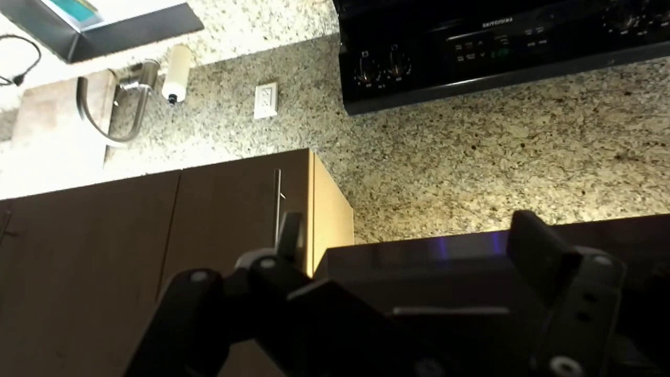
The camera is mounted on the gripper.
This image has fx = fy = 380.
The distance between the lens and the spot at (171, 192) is 68.1 cm.
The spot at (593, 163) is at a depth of 79.4 cm.
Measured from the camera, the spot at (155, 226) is 66.1 cm away.
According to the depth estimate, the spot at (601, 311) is 8.8 cm from the camera.
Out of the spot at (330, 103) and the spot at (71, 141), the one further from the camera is the spot at (71, 141).
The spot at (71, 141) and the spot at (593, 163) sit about 144.7 cm from each other.
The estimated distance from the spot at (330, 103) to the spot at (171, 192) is 51.0 cm.
